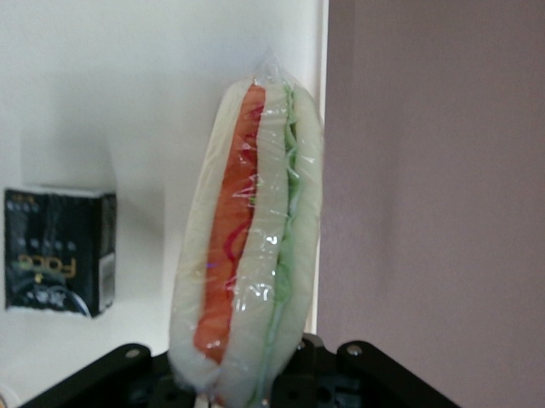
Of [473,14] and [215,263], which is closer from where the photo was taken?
[215,263]

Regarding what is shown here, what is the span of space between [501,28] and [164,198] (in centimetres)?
24.0

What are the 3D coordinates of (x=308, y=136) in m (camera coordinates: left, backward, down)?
(-0.012, -0.122, -0.025)

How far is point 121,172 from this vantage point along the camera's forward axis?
206 mm

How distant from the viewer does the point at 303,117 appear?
12.5 cm

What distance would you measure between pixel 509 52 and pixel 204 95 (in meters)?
0.197

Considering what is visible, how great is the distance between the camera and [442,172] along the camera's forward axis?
0.709 ft

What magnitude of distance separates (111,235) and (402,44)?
0.716ft

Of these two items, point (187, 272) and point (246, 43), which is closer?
point (187, 272)

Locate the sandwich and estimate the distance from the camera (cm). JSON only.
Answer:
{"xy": [251, 230], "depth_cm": 10.4}

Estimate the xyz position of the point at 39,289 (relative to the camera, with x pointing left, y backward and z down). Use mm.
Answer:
(134, -183, 48)

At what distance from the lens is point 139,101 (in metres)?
0.201

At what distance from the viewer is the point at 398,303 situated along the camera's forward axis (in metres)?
0.227

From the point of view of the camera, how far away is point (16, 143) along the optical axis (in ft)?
0.659

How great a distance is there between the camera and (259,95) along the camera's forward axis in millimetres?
126

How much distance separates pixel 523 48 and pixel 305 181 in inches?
7.82

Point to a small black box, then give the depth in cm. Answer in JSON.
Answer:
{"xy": [55, 250], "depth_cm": 18.1}

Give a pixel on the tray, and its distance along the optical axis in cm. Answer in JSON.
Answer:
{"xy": [129, 102], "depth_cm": 20.1}

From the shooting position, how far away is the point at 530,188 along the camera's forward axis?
0.221 metres
